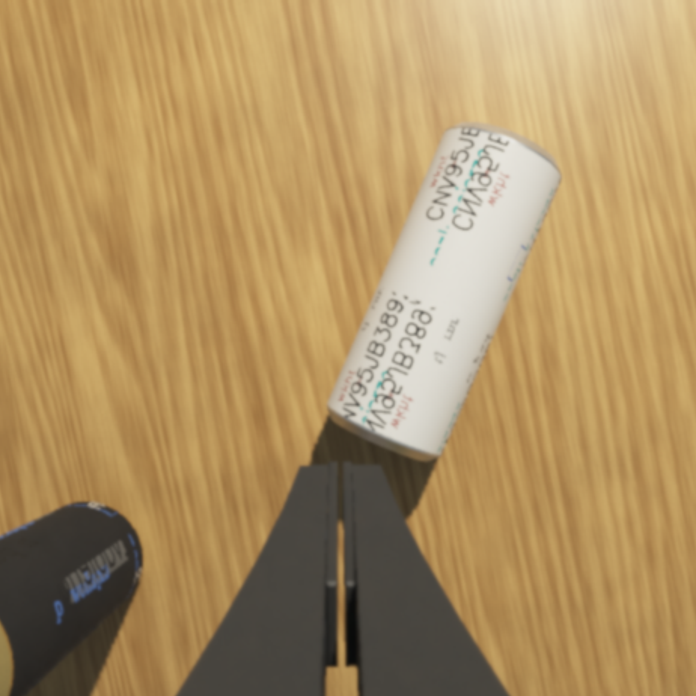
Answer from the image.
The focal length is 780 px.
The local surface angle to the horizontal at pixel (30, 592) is 90 deg.
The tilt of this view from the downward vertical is 3 deg.
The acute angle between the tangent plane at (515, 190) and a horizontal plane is 21 deg.
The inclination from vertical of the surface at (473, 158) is 66 deg.
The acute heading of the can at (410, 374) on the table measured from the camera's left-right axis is 67 deg.
